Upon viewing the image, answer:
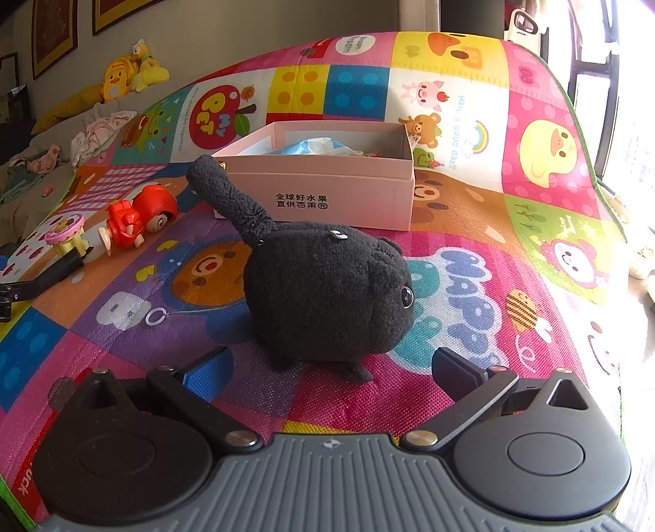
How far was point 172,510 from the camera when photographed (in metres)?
0.032

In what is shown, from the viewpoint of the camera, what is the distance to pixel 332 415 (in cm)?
13.9

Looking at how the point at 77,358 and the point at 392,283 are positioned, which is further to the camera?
the point at 77,358

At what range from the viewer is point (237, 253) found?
256mm

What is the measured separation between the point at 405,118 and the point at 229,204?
395 millimetres

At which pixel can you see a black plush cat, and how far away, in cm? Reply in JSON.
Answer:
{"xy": [328, 291], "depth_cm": 12.9}

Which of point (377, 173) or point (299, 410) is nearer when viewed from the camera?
point (299, 410)

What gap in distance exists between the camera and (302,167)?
25.7 centimetres

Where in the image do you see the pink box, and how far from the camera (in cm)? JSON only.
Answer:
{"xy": [328, 192], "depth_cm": 26.6}

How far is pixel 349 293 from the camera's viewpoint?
129 mm

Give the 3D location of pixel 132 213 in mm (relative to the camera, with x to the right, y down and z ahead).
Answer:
(-197, -61, 252)

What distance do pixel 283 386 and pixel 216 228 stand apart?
196mm

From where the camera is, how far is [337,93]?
1.424 ft

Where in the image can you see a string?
(154, 317)

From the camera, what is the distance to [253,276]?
5.54 inches

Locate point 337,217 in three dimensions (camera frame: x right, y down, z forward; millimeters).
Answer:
(6, -54, 279)

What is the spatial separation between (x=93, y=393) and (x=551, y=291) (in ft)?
1.135

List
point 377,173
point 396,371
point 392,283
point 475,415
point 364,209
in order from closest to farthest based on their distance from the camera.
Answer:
point 475,415 → point 392,283 → point 396,371 → point 377,173 → point 364,209

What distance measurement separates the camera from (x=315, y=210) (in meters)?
0.279

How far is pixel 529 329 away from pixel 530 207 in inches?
11.63
